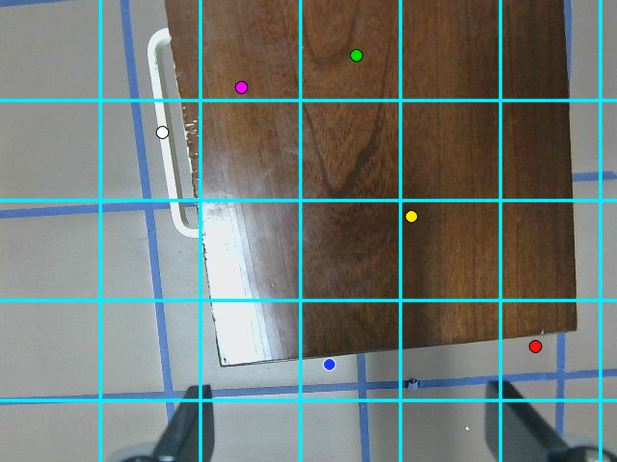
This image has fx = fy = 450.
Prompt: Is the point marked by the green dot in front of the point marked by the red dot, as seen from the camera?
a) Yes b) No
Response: a) Yes

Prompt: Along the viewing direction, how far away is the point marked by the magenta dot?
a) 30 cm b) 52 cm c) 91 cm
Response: a) 30 cm

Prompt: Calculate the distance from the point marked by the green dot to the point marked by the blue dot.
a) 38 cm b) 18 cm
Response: a) 38 cm

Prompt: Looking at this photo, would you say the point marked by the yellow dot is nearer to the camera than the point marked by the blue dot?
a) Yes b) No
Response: a) Yes

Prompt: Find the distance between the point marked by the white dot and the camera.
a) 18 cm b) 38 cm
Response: b) 38 cm

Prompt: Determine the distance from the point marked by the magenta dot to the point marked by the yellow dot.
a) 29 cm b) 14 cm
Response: b) 14 cm

